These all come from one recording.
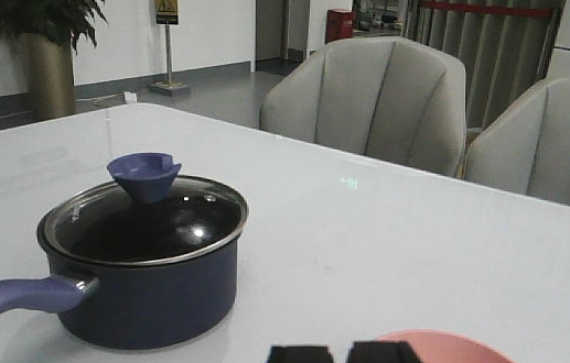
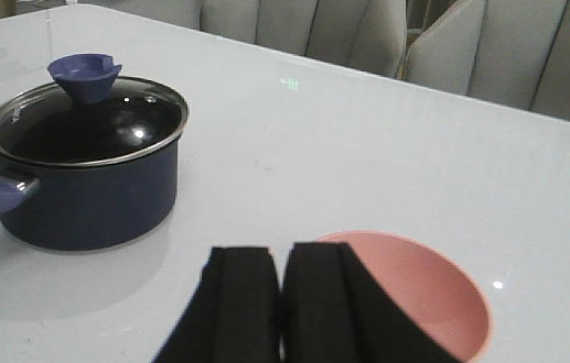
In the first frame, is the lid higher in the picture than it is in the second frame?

No

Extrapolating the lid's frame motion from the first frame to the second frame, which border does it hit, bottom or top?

Top

